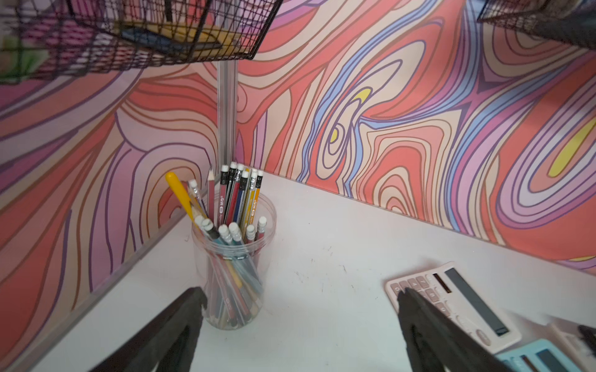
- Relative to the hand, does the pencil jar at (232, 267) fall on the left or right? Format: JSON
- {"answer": "left"}
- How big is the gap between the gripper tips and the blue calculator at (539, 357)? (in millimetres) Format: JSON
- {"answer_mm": 414}
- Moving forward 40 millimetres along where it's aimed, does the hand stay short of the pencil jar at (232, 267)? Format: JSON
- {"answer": true}
